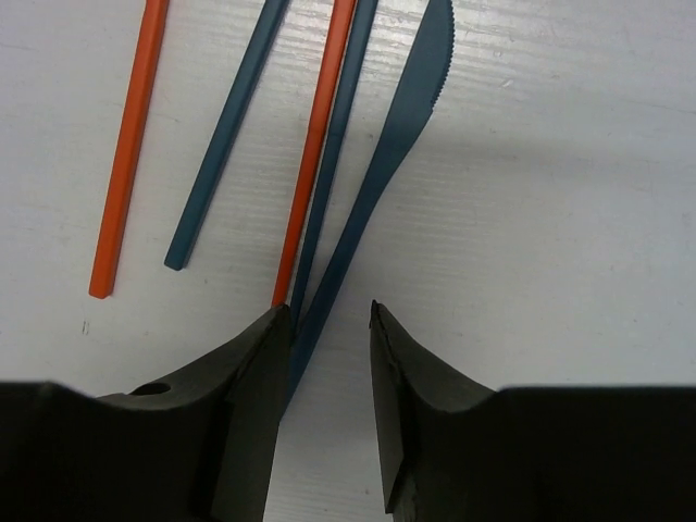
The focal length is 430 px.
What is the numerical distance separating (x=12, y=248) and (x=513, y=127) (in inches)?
7.53

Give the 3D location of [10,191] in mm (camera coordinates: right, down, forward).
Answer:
(-125, -28, 156)

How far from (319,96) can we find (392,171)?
0.04m

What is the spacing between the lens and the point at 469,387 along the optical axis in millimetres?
78

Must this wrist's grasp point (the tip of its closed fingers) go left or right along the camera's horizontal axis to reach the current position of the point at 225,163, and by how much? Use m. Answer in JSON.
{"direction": "left", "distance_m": 0.037}

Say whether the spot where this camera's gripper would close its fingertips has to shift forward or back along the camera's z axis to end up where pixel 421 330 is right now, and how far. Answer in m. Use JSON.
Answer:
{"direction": "forward", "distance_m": 0.019}

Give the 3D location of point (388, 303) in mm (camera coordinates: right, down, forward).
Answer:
(16, 14, 165)

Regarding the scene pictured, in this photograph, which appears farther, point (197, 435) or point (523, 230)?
point (523, 230)

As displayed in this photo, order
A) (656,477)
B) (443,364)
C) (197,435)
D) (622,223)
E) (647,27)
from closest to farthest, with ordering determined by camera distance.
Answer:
(656,477) → (197,435) → (443,364) → (647,27) → (622,223)

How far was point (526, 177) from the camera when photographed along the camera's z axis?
147mm

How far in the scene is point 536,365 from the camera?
6.77 inches

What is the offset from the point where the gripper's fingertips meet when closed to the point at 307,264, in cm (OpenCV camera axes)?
(-0.9, -1.8, 1.0)

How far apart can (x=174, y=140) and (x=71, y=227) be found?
2.15 inches

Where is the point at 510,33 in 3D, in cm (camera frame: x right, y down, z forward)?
(5.1, -7.3, 13.2)

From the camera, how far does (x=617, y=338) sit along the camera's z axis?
16.6 centimetres

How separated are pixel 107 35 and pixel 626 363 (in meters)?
0.23

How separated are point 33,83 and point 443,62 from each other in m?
0.14

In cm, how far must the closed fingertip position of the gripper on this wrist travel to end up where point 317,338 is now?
2.5

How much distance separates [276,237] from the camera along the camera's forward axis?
0.16m

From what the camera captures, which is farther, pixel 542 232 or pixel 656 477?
pixel 542 232

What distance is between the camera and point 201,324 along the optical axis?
0.17 meters

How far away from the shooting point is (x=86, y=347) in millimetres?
178

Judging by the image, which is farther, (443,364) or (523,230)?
(523,230)

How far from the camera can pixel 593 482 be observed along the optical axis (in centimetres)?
3.0

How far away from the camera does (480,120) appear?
5.56 inches

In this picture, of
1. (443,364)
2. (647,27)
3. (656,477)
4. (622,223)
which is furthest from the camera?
(622,223)
